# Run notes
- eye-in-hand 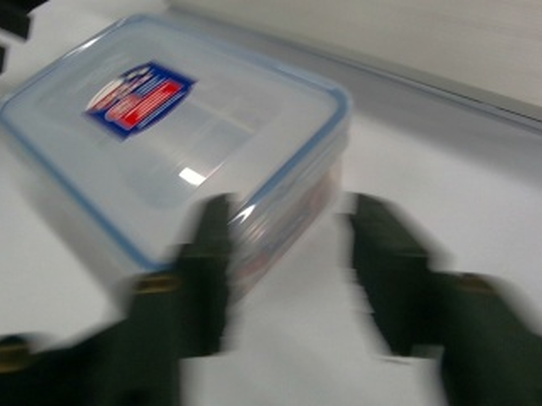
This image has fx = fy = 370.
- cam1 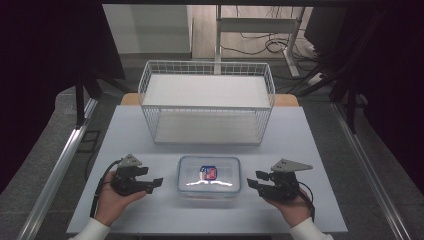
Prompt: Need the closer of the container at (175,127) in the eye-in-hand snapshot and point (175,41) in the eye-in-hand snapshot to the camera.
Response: The container at (175,127) in the eye-in-hand snapshot

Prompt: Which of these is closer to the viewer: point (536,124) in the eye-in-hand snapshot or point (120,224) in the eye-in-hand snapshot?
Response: Point (120,224) in the eye-in-hand snapshot

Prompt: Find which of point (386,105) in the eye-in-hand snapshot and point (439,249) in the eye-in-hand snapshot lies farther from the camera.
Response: Point (386,105) in the eye-in-hand snapshot

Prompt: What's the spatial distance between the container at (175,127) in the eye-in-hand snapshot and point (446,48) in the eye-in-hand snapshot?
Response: About 19.8 cm

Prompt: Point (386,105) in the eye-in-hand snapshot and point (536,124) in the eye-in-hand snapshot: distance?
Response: About 8.7 cm

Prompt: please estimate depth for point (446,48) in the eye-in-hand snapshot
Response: About 25.7 cm

